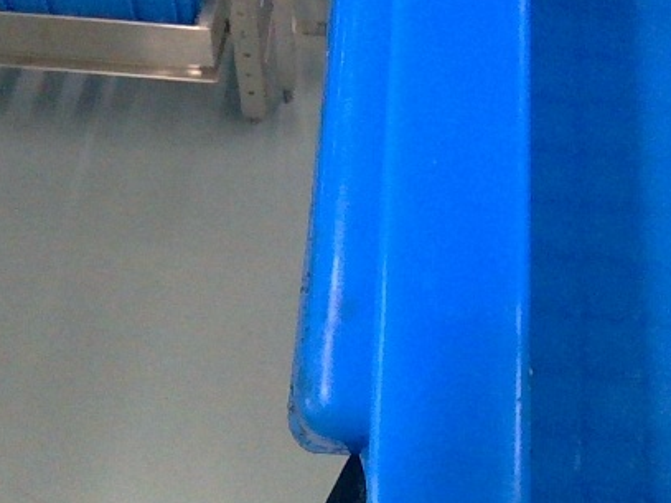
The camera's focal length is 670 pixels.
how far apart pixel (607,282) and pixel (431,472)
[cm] around 19.3 cm
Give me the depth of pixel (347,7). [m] around 0.077 m
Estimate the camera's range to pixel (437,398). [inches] around 2.5 in
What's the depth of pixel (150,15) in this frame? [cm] around 111.5 cm
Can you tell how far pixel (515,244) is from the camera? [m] around 0.068 m
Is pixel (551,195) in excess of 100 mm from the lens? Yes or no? yes
